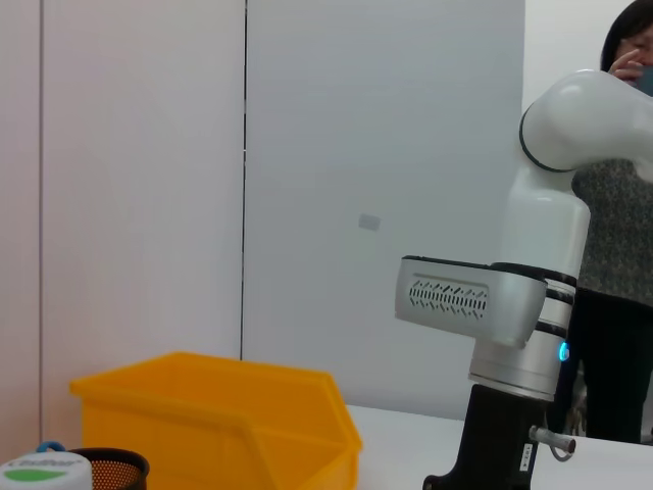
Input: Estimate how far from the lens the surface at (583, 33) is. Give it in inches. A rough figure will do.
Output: About 70 inches from the camera.
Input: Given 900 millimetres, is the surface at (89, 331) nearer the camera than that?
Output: yes
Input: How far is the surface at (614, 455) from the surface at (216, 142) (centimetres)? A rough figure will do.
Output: Roughly 64 centimetres.
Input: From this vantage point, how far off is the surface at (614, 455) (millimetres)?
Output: Roughly 710 millimetres.
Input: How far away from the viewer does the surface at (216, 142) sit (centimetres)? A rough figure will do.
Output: The camera is 88 centimetres from the surface at (216, 142).
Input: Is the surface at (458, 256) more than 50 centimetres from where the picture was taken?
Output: yes
